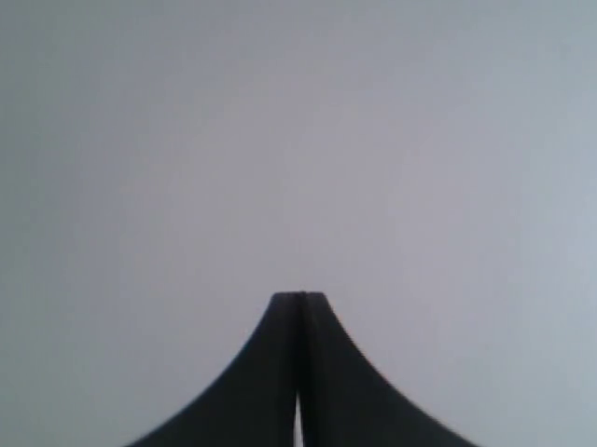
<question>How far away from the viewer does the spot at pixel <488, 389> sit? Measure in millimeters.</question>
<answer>Roughly 394 mm.</answer>
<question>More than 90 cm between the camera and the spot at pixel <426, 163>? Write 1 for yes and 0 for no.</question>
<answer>0</answer>
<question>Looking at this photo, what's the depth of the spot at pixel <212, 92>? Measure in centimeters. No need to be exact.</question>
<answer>It's 41 cm away.</answer>
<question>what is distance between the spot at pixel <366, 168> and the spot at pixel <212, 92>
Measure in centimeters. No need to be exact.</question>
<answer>Roughly 15 cm.</answer>
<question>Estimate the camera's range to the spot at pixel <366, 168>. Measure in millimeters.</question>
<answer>Close to 399 mm.</answer>
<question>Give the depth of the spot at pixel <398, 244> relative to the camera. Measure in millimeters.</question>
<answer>I'd estimate 398 mm.</answer>
